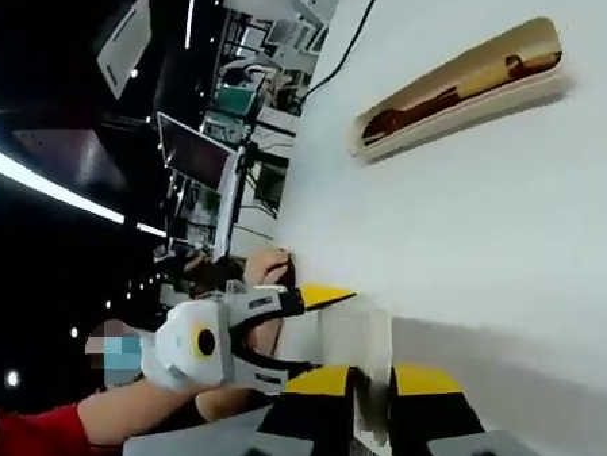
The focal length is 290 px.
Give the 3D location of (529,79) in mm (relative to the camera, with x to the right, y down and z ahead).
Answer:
(121, -88, 107)

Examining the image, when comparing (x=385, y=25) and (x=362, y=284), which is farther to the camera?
(x=385, y=25)

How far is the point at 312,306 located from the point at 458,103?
0.691 feet

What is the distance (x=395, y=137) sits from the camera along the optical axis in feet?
0.767

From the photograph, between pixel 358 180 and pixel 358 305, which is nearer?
pixel 358 305

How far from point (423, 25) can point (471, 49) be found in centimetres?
16.6

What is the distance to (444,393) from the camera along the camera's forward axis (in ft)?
0.235

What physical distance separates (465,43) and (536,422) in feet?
0.976

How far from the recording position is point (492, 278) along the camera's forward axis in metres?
0.138

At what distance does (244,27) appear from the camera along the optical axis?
4.505m

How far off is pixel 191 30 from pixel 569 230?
20.534 ft

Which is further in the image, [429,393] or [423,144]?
[423,144]

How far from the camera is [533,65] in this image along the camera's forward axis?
0.360ft

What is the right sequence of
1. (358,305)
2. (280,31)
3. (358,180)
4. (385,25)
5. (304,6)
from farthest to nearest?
(280,31)
(304,6)
(385,25)
(358,180)
(358,305)

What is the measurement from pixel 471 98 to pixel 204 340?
283 mm

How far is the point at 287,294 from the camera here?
0.859 feet

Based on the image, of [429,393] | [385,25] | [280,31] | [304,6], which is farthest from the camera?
[280,31]

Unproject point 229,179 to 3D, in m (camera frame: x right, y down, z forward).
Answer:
(-0.210, -0.133, 0.767)

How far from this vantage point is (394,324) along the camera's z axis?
0.703ft

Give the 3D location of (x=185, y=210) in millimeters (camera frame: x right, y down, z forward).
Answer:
(-1932, -285, 4361)

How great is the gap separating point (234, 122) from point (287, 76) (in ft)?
4.269

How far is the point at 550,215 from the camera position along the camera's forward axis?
4.25 inches

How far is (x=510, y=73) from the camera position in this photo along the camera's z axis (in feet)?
0.412
